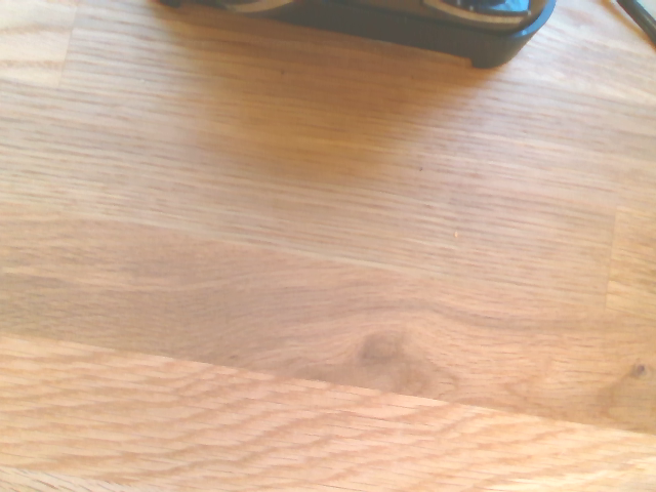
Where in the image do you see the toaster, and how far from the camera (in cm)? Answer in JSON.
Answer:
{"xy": [409, 19], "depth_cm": 25.0}

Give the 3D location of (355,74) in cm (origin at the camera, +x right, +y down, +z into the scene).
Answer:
(1.2, -7.6, 27.2)

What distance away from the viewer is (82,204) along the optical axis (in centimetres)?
25.1

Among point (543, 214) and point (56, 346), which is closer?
point (56, 346)

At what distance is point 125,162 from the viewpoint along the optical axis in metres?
0.254

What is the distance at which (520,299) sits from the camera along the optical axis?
0.274 m

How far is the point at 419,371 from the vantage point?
0.265 meters

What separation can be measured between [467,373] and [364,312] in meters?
0.052

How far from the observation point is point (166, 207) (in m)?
0.255

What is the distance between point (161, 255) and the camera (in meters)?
0.253

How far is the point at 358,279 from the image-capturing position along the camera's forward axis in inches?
10.42

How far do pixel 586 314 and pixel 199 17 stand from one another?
212mm

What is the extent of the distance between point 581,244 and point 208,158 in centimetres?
16.9

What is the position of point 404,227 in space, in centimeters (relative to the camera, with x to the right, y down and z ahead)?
(3.3, -0.9, 26.9)

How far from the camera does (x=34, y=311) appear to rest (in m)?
0.244

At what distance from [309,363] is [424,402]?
0.052 meters
